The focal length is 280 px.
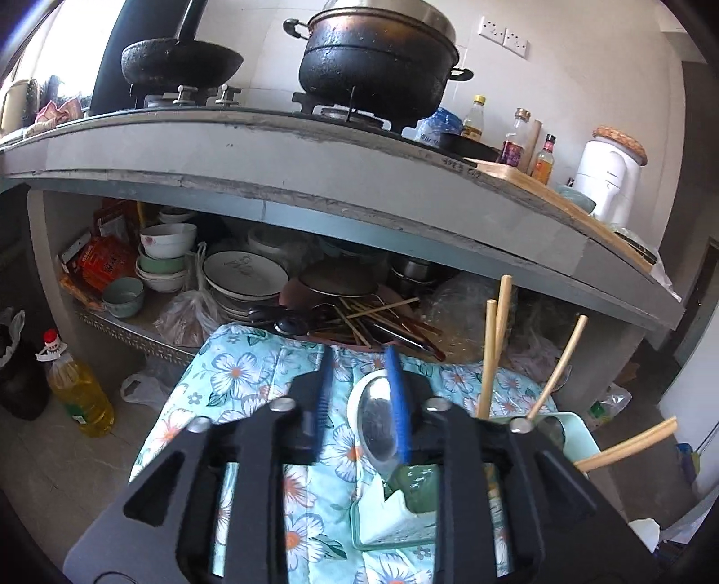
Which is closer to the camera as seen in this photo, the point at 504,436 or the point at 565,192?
the point at 504,436

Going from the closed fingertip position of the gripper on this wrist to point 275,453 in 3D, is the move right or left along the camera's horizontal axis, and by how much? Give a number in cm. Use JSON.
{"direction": "left", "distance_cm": 2.2}

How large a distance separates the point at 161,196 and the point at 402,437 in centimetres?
36.6

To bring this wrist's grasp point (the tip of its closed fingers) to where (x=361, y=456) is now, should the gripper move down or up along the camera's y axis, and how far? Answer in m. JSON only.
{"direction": "down", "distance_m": 0.145}

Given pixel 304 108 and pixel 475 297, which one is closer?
pixel 304 108

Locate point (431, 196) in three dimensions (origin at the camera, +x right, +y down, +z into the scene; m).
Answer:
(0.064, -0.082, 0.237)

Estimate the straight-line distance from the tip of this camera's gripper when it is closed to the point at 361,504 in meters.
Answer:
0.161

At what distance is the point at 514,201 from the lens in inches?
9.36

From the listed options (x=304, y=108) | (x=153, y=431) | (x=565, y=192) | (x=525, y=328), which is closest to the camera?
(x=153, y=431)

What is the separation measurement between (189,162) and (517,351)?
0.751 metres

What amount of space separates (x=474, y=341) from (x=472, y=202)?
1.264 feet

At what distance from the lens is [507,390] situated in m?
0.391

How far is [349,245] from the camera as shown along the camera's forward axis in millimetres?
697

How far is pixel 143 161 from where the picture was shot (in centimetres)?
20.7

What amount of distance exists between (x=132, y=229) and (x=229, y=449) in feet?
2.833

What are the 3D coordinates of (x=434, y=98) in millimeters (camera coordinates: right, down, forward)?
(126, -321, 383)

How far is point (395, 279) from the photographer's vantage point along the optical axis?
2.466ft

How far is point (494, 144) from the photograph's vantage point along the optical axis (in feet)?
2.262

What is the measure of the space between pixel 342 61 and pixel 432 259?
0.324 meters

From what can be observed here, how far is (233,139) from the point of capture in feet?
0.684

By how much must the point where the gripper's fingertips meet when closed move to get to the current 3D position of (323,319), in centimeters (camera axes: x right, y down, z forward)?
(-7.0, 2.7, 37.6)

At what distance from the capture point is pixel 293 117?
0.677ft

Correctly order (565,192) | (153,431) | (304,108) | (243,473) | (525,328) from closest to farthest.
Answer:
(243,473)
(153,431)
(304,108)
(565,192)
(525,328)

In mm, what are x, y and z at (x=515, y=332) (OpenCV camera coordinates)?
(412, 123, 649)

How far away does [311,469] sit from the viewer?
22.6 centimetres

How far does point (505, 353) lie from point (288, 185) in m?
0.633

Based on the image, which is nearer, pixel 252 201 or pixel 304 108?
pixel 252 201
